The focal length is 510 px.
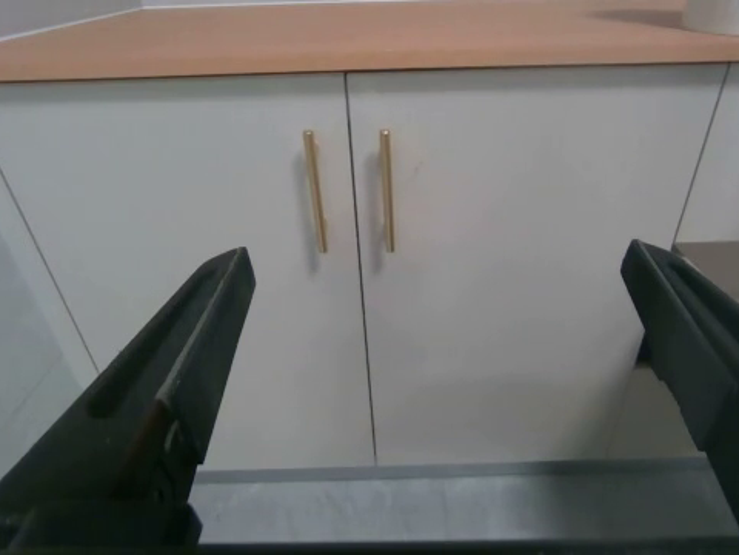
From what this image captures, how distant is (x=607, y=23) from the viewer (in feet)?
1.89

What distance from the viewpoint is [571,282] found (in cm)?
63.0

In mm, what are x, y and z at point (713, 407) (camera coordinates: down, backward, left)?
(23, -85, -61)

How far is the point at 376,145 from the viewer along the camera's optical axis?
21.29 inches

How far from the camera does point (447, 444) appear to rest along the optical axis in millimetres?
821

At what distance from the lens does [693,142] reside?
52.3 cm

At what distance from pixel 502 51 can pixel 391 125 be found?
0.424ft

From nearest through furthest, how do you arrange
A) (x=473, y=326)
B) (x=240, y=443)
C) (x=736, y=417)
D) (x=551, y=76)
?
(x=736, y=417) → (x=551, y=76) → (x=473, y=326) → (x=240, y=443)

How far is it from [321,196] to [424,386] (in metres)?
0.33

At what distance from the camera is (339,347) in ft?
2.32

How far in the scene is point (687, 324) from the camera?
94mm

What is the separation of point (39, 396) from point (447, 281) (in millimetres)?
556

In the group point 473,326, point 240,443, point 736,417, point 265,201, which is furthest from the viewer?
point 240,443

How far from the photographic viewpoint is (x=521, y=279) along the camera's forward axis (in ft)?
2.07

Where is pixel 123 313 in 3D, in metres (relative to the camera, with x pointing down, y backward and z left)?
(0.048, -0.687, 0.323)

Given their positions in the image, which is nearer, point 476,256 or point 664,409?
point 476,256

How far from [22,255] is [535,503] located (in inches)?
34.70

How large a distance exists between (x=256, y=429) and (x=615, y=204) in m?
0.62

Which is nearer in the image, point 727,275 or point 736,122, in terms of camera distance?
point 736,122

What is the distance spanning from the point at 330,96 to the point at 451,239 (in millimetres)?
213

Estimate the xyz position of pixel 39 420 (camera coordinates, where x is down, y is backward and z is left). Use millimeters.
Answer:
(188, -691, 435)

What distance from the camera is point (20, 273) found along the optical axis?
2.164ft

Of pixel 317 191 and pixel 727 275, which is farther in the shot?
pixel 727 275
